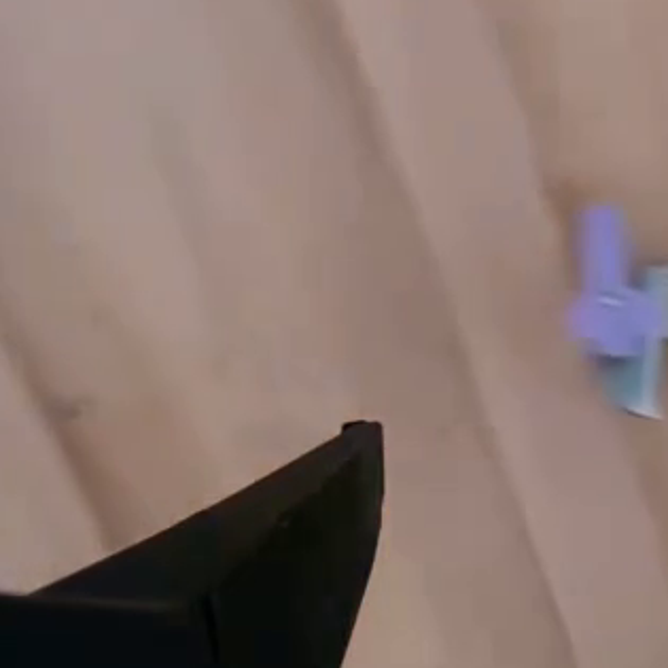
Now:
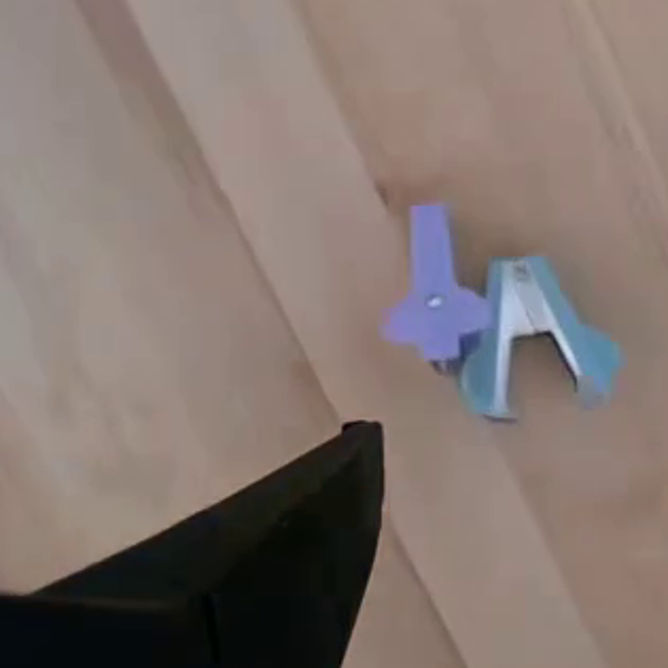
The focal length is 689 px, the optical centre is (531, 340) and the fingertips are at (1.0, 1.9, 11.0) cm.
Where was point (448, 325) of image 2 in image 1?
[627, 326]
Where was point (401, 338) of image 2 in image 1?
[585, 333]
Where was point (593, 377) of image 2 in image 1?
out of view
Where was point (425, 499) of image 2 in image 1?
[554, 484]
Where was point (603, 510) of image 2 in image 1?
out of view
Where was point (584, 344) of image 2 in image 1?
out of view
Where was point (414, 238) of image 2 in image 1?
[588, 242]
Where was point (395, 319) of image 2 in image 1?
[577, 314]
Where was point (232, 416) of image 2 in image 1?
[385, 391]
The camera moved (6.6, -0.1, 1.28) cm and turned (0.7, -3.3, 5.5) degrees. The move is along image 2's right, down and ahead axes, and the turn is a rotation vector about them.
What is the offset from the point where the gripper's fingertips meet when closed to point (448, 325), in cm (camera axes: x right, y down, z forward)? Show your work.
In image 1: (627, 326)
Lens distortion: small
Without the rotation = (627, 326) rotated by (-0.7, 3.3, -5.5) degrees = (666, 323)
Shift in x = 666 − 448 = 218 px
Pixels from centre = 666 − 531 = 135 px
Depth = (focal length × move right − pixels from centre × move ahead) / shift = (689 × 6.6 − 135 × 1.28) / 218 = (4547.4 − 172.8) / 218 = 4374.6 / 218 = 20.1 cm
Right of the camera = (x − centre x) × depth / focal length = (448 − 531) × 20.1 / 689 = -2.4 cm
Down from the camera = (y − centre y) × depth / focal length = (325 − 340) × 20.1 / 689 = -0.4 cm
Offset = (right, down, depth) − fingertips = (-2.4, -0.4, 20.1) − (1.0, 1.9, 11.0) = (-3.4, -2.3, 9.1) cm
Is that point where the fingertips would close? no
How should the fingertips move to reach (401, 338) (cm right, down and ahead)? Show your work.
In image 1: (585, 333)
Lens distortion: small
Without the rotation = (585, 333) rotated by (-0.7, 3.3, -5.5) degrees = (625, 334)
Shift in x = 625 − 401 = 224 px
Pixels from centre = 625 − 531 = 94 px
Depth = (focal length × move right − pixels from centre × move ahead) / shift = (689 × 6.6 − 94 × 1.28) / 224 = (4547.4 − 120.32) / 224 = 4427.08 / 224 = 19.8 cm
Right of the camera = (x − centre x) × depth / focal length = (401 − 531) × 19.8 / 689 = -3.7 cm
Down from the camera = (y − centre y) × depth / focal length = (338 − 340) × 19.8 / 689 = -0.1 cm
Offset = (right, down, depth) − fingertips = (-3.7, -0.1, 19.8) − (1.0, 1.9, 11.0) = (-4.7, -2.0, 8.8) cm
Is that point where the fingertips would close? no
